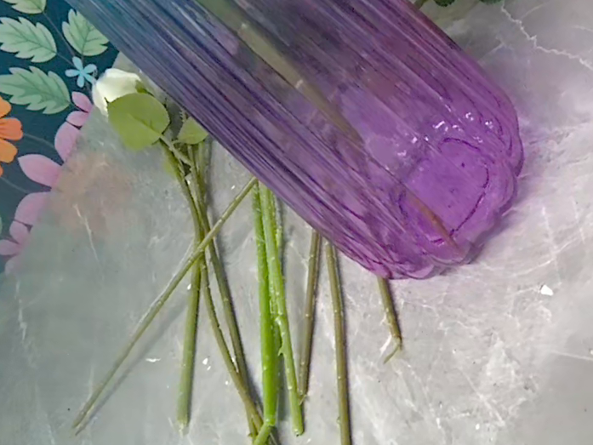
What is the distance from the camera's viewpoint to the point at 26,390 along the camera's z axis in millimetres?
584

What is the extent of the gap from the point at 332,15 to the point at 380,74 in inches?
0.98

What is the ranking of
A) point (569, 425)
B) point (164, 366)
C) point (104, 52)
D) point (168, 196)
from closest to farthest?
1. point (569, 425)
2. point (164, 366)
3. point (168, 196)
4. point (104, 52)

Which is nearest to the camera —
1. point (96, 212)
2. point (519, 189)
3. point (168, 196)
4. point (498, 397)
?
point (498, 397)

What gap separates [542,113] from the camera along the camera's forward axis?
0.269 m

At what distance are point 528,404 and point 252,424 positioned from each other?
0.555 feet

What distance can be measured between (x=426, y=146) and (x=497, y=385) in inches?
3.85

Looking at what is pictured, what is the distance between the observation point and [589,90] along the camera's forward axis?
0.252 metres

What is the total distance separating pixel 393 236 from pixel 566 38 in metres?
0.140

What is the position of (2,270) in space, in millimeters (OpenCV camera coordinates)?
(-314, 58, 829)

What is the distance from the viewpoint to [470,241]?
0.251m

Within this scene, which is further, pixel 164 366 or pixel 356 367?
pixel 164 366

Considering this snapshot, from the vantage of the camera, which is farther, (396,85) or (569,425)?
(396,85)

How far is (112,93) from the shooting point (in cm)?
60.4

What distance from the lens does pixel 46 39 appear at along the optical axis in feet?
2.854

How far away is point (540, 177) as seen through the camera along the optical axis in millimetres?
252

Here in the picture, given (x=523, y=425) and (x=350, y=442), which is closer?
(x=523, y=425)

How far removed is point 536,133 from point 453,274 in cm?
7.8

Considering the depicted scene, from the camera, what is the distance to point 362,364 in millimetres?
292

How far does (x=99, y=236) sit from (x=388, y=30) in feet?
1.485

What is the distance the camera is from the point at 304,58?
0.693 ft

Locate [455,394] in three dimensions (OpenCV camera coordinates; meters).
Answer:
(0.067, 0.070, 0.240)

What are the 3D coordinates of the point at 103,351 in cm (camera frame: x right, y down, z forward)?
(-13.5, 9.4, 51.0)
